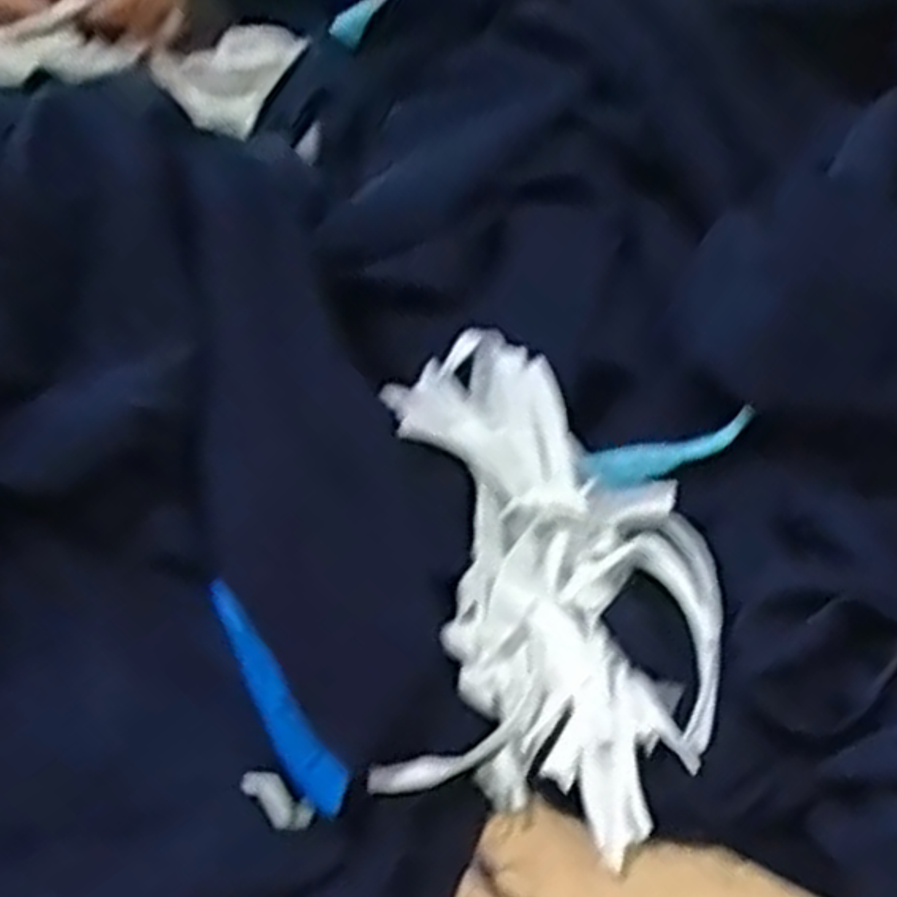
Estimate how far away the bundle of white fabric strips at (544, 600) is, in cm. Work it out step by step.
Edge pixels: (531, 353), (511, 816)
True size ≈ 24.0 cm
Size in the image = √((531 - 511)² + (816 - 353)²) = 463 px
Focal length ≈ 1210 px
Distance from the camera = focal length × true size / size in the image = 1210 × 24.0 / 463 = 62.7 cm
